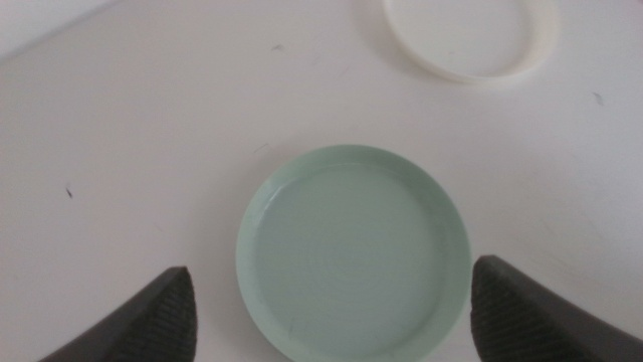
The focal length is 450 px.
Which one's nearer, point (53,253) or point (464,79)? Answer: point (53,253)
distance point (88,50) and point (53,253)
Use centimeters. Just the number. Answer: 21.0
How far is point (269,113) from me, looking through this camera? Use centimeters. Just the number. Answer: 44.3
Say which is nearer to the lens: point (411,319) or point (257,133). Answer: point (411,319)
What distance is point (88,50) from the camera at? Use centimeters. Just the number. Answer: 45.5
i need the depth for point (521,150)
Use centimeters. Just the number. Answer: 44.7
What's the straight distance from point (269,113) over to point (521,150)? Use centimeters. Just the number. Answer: 24.9
